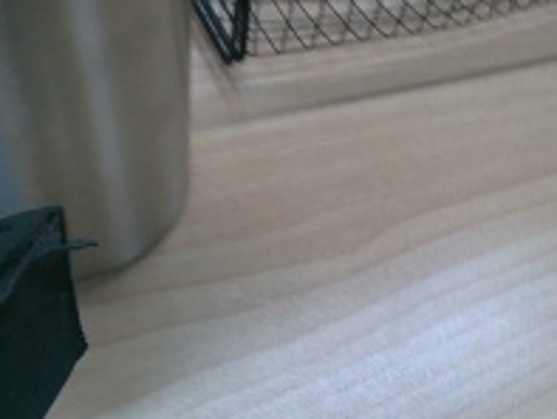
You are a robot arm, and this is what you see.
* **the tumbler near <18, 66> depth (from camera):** 12 cm
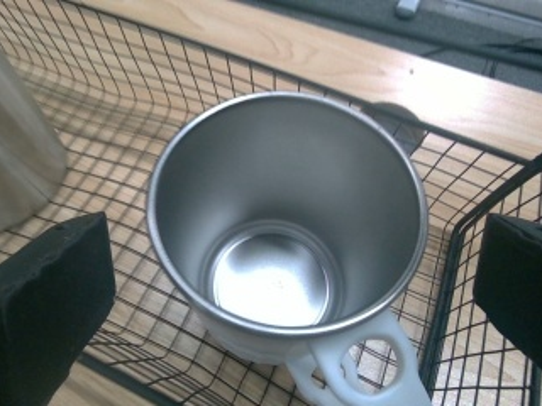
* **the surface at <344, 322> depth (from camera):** 9 cm
